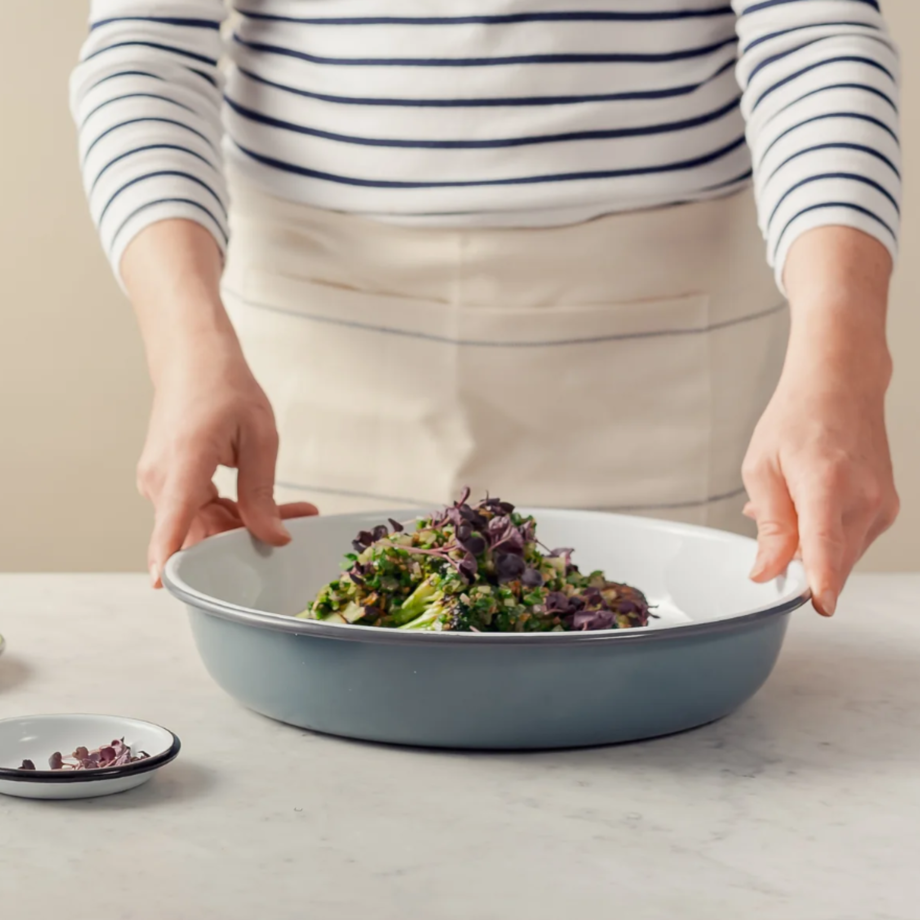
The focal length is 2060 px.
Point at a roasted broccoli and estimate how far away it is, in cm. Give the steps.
Location: (471, 578)
Edges: (330, 583), (642, 594)
Span in pixels = sqrt((642 - 330)^2 + (594 - 583)^2) = 312 px
Actual span: about 16.7 cm
Depth = focal length * actual span / span in pixels = 2060 * 16.7 / 312 = 110.3 cm
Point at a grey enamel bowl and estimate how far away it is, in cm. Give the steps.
Location: (486, 666)
Edges: (196, 639), (780, 643)
Span in pixels = sqrt((780 - 196)^2 + (643 - 639)^2) = 584 px
Actual span: about 29.8 cm
Depth = focal length * actual span / span in pixels = 2060 * 29.8 / 584 = 105.1 cm
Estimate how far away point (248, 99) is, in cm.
158.4
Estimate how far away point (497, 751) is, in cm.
105.6
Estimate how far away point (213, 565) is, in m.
1.225
